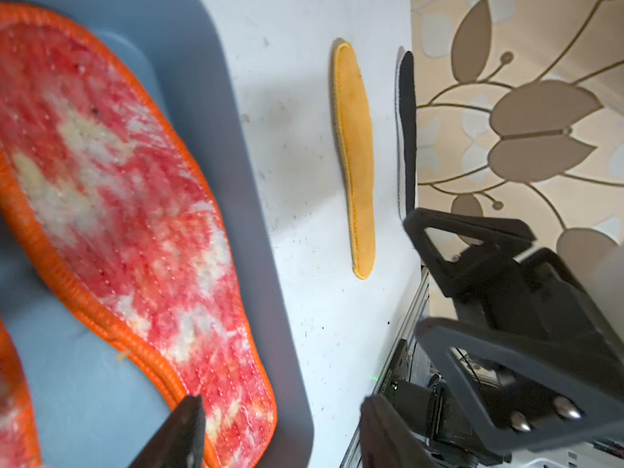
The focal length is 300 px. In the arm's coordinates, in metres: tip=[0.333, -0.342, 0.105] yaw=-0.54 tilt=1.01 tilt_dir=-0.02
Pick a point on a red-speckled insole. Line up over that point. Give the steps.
Red-speckled insole: at (80, 149)
Going straight down, the gripper lands at: (168, 359)
Error right in the image: about -0.033 m
Error up in the image: about 0.080 m
Image right, in the arm's axes = (cos(yaw), sin(yaw)) = (cos(-0.54), sin(-0.54)) = (0.858, -0.514)
Image up, in the arm's axes = (-sin(yaw), cos(yaw)) = (0.514, 0.858)
Move = error right * image right + error up * image up = -0.033 * (0.858, -0.514) + 0.080 * (0.514, 0.858) = (0.013, 0.086) m
Target = tip + move = (0.333, -0.342) + (0.013, 0.086) = (0.346, -0.256) m
Distance to move = sqrt(0.013^2 + 0.086^2) = 0.087 m
Lined up before the move (within 0.02 m)? 0.087 >= 0.02, so no
